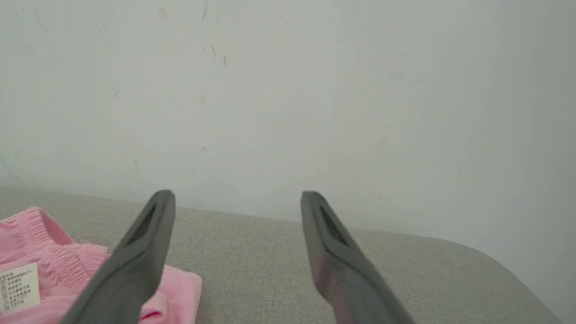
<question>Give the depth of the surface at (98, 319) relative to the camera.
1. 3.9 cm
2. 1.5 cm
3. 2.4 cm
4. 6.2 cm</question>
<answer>4</answer>
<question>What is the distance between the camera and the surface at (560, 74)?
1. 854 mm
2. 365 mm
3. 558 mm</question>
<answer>3</answer>
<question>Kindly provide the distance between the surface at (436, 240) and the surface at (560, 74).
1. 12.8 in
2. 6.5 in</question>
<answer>1</answer>
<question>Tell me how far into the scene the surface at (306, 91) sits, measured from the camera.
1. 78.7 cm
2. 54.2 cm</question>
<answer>2</answer>
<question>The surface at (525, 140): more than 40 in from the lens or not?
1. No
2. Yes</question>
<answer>1</answer>
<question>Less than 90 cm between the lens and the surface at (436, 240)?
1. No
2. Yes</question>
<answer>2</answer>
